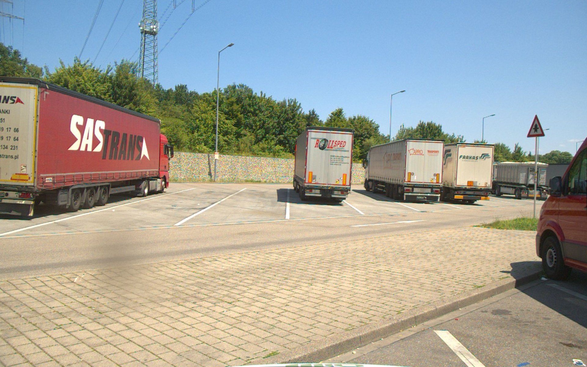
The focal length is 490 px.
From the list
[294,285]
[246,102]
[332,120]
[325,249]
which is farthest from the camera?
[332,120]

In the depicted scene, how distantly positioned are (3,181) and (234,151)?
1583 inches

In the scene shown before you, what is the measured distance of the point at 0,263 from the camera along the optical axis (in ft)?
27.3

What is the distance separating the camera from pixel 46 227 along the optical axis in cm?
1370

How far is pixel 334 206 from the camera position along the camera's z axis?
25887 millimetres

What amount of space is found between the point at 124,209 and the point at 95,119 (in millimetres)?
3494

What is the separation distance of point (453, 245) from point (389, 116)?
59685 millimetres

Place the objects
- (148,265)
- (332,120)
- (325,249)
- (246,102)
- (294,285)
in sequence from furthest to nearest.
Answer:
(332,120) → (246,102) → (325,249) → (148,265) → (294,285)

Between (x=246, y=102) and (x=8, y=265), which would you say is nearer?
(x=8, y=265)

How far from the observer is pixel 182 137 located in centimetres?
4853

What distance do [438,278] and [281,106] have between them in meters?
57.1

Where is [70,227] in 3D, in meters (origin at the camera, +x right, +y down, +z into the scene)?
(-6.46, 1.27, 13.98)

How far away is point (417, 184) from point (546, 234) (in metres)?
23.8

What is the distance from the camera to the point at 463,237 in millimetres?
12317

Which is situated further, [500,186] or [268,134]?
[268,134]

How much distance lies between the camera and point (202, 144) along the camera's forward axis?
50.5m

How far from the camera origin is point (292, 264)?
8036mm

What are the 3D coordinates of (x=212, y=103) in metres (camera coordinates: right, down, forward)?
(-9.30, -7.93, 53.36)

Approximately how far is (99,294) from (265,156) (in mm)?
49707

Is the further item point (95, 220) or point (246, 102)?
point (246, 102)

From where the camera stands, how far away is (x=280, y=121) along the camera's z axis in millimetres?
59243

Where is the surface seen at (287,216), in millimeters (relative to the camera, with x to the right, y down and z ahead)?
(-444, 1366, 19590)

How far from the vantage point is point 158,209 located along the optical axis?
19.8 meters
